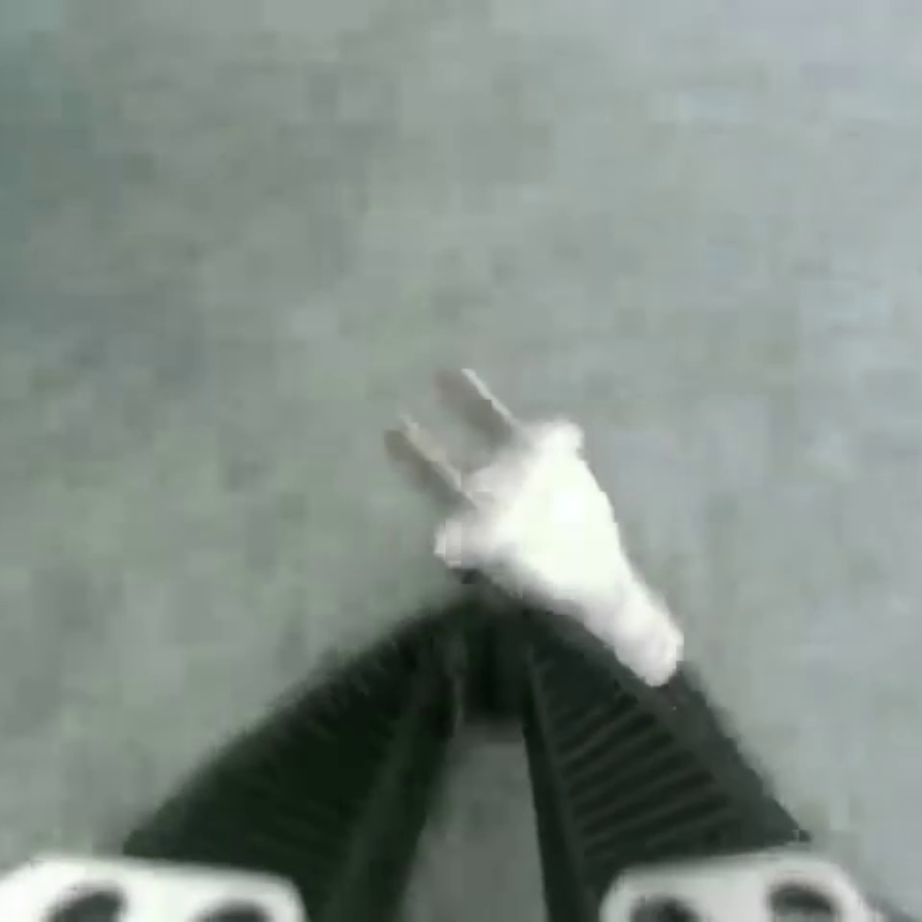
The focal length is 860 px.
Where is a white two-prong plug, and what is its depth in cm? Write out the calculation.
Position in the image: (534, 511)
Endpoints: (507, 595), (585, 460)
Apparent span = sqrt((585 - 507)^2 + (595 - 460)^2) = 156 px
True span ≈ 2.0 cm
Depth = focal length * true span / apparent span = 860 * 2.0 / 156 = 11.0 cm
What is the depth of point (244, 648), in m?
0.097
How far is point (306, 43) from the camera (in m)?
0.104
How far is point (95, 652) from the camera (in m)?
0.090
